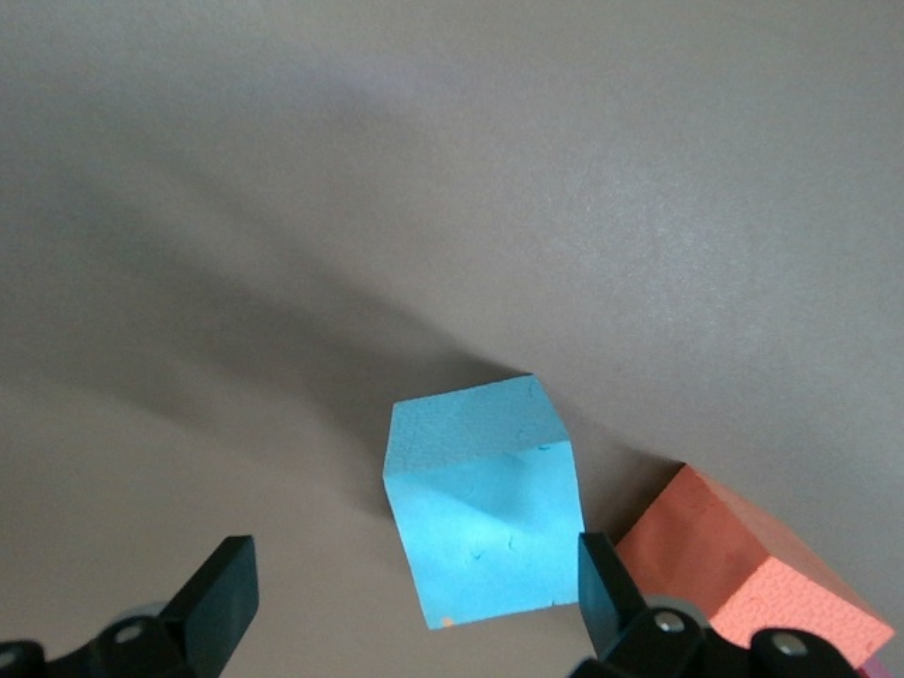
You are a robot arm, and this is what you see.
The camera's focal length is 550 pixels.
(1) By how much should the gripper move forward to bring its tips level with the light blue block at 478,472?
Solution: approximately 0.005 m
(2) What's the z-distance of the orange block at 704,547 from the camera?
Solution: approximately 0.202 m
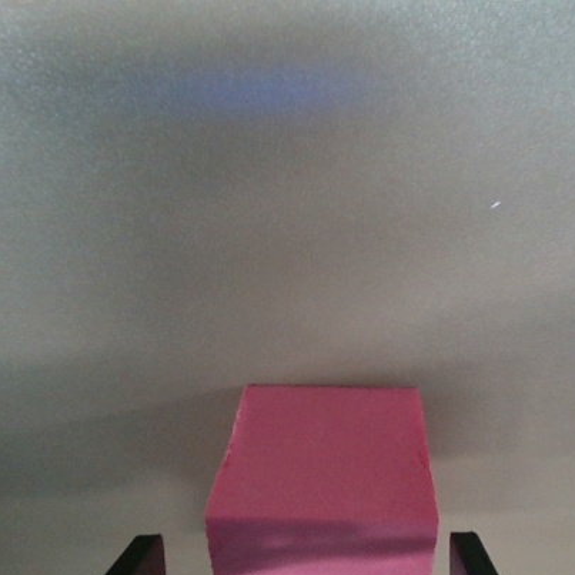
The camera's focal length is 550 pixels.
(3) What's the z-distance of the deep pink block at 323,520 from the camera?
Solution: approximately 0.136 m
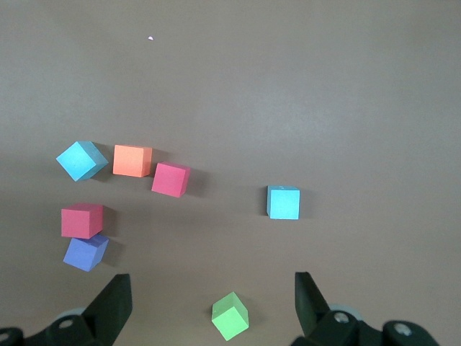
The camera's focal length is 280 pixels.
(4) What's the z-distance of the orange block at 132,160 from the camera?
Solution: approximately 0.558 m
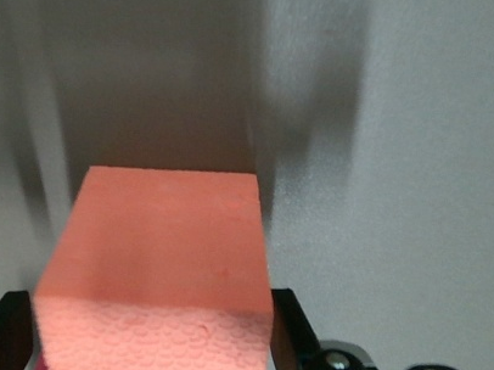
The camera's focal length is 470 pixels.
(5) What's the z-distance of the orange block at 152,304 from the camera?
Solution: approximately 0.111 m
